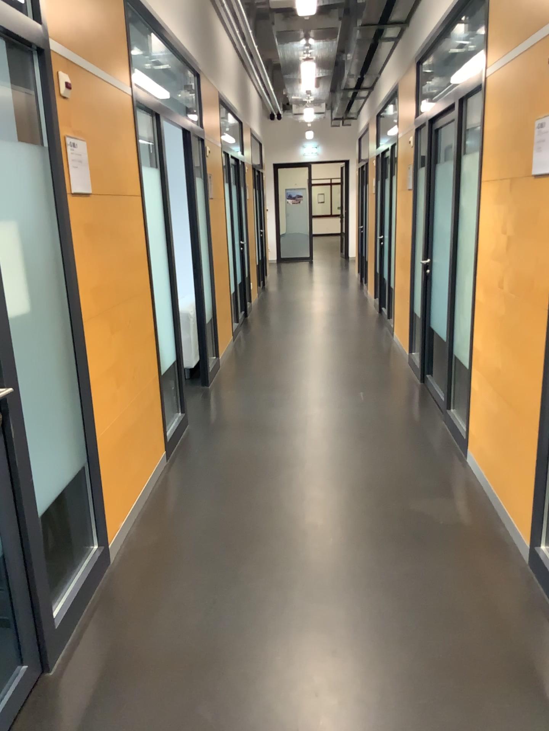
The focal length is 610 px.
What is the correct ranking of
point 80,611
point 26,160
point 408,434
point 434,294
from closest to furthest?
1. point 26,160
2. point 80,611
3. point 408,434
4. point 434,294

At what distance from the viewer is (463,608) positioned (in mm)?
2291

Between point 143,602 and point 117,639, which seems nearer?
point 117,639

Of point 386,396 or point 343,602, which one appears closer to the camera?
point 343,602

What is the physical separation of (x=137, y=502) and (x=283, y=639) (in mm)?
1235

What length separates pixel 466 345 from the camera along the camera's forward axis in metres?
3.62

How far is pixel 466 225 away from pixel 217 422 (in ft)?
7.00

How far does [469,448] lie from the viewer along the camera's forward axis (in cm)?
305

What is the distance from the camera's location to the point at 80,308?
2400 mm

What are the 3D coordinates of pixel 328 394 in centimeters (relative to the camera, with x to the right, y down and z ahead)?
(45, 29, 486)

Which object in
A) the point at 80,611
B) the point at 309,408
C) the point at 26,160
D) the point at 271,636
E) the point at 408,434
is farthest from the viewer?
the point at 309,408

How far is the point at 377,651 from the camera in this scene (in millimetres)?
2092

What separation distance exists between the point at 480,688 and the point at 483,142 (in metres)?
2.22

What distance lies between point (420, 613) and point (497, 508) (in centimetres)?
86

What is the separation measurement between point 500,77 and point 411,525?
2.04 meters

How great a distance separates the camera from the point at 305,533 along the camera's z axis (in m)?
2.85

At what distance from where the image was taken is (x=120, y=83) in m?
2.83

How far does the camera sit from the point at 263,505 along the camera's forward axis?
10.3ft

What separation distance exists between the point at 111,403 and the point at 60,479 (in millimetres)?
554

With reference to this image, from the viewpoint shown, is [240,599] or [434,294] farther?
[434,294]

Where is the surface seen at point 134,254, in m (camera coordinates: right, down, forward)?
(-0.70, -0.52, 3.07)

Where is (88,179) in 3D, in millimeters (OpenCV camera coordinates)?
(-798, -768, 2617)

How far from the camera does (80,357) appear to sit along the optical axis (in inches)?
93.8
